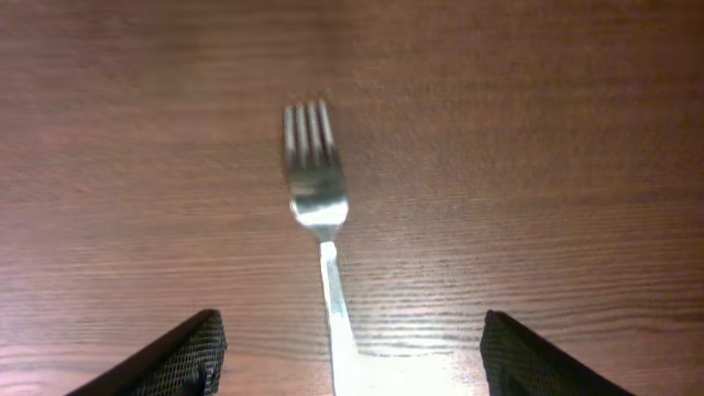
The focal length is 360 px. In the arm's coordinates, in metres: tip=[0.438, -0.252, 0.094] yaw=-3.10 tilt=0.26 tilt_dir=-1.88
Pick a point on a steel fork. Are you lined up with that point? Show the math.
Steel fork: pixel (318, 220)
Going straight down, the gripper lands at: (332, 230)
Offset right in the picture ≈ -0.008 m
Offset up in the picture ≈ 0.008 m
Picture right, in the arm's axes = (cos(yaw), sin(yaw)) = (cos(-3.10), sin(-3.10)) = (-0.999, -0.042)
Picture up, in the arm's axes = (-sin(yaw), cos(yaw)) = (0.042, -0.999)
Move = offset right * picture right + offset up * picture up = -0.008 * (-0.999, -0.042) + 0.008 * (0.042, -0.999) = (0.008, -0.008) m
Goal = tip + move = (0.438, -0.252) + (0.008, -0.008) = (0.446, -0.260) m
Length of the move = sqrt(0.008^2 + (-0.008)^2) = 0.011 m
Lined up (within 0.02 m)? 0.011 < 0.02, so yes
